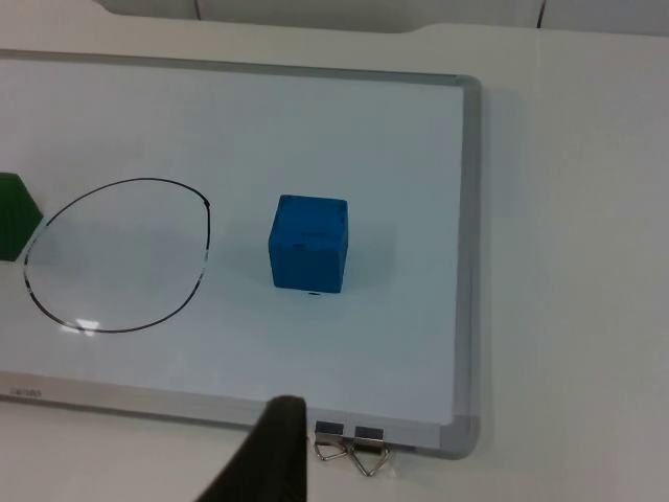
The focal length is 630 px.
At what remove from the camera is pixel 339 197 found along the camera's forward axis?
1.735 ft

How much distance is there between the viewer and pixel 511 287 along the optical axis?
1.534ft

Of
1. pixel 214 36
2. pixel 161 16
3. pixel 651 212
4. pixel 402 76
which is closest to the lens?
pixel 651 212

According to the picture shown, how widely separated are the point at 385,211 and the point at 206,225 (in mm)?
145

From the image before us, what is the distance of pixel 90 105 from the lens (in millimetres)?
621

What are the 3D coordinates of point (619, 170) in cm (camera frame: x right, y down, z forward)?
(24.0, -8.3, 54.0)

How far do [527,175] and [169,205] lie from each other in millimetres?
301

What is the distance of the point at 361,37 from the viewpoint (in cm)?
68.5

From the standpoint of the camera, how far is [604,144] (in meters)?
0.56

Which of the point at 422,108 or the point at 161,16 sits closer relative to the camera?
the point at 422,108

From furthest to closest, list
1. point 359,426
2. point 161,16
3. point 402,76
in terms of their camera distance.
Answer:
point 161,16, point 402,76, point 359,426

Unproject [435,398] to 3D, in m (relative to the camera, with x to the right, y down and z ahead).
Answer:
(0.065, 0.083, 0.409)

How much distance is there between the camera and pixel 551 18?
27.13 inches

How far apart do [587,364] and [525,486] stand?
3.89 inches

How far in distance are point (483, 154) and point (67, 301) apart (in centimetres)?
36.0

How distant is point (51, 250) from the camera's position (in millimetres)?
503

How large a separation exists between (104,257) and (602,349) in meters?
0.37

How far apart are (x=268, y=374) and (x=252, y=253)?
10.9cm

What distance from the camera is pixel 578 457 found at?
1.267 ft

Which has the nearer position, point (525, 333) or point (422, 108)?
point (525, 333)

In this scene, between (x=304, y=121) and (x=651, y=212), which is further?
(x=304, y=121)

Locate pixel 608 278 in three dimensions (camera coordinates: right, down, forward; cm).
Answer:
(20.1, 0.7, 47.0)

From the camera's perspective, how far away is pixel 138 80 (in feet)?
2.11
